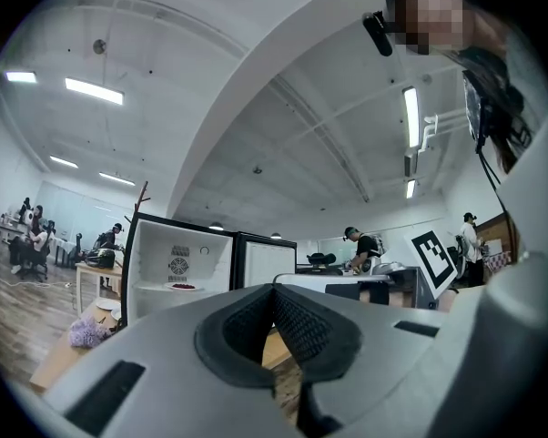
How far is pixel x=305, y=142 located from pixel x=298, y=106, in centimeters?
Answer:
About 87.4 centimeters
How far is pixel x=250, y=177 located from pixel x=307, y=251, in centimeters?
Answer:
About 362.2 centimeters
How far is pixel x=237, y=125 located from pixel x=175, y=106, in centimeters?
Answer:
About 116.6 centimeters
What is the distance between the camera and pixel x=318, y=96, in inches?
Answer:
About 65.1 inches
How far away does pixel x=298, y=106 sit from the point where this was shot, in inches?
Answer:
About 71.7 inches
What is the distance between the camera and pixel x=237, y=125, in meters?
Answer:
About 2.227 meters
